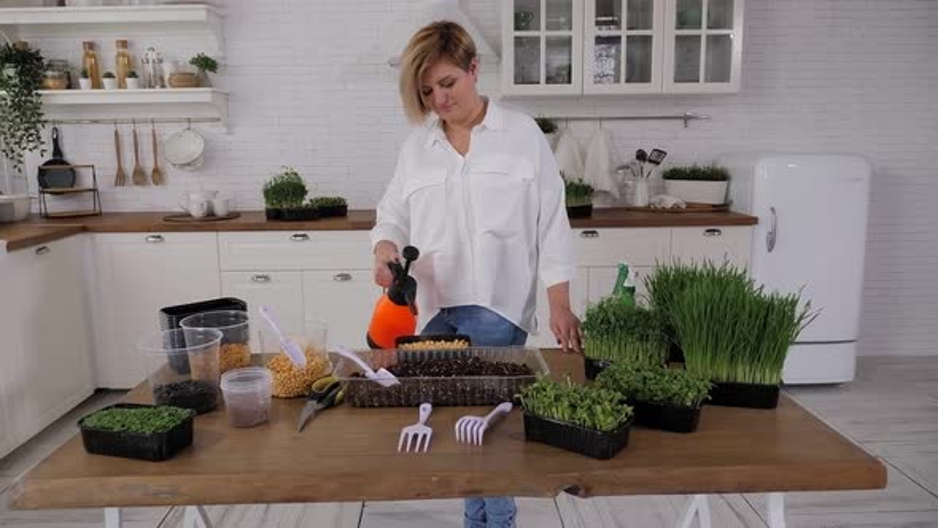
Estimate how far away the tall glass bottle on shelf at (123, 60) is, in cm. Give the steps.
Opposite edges: (123, 38), (124, 88)
Real size parallel to the image plane: about 29.0 cm
Size in the image = sqrt((124 - 123)^2 + (88 - 38)^2) = 50 px
Focal length: about 710 px
Depth = focal length * real size / size in the image = 710 * 29.0 / 50 = 411.8 cm
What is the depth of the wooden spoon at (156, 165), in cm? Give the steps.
Opposite edges: (155, 127), (155, 185)
Real size parallel to the image plane: about 35.7 cm
Size in the image = 185 - 127 = 58 px
Depth = focal length * real size / size in the image = 710 * 35.7 / 58 = 437.0 cm
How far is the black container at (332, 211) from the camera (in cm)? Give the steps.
Opposite edges: (317, 212), (348, 211)
Real size parallel to the image plane: about 17.2 cm
Size in the image = sqrt((348 - 317)^2 + (212 - 211)^2) = 31 px
Depth = focal length * real size / size in the image = 710 * 17.2 / 31 = 393.9 cm
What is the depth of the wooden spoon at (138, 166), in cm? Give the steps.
Opposite edges: (136, 128), (136, 185)
Real size parallel to the image plane: about 35.3 cm
Size in the image = 185 - 128 = 57 px
Depth = focal length * real size / size in the image = 710 * 35.3 / 57 = 439.7 cm
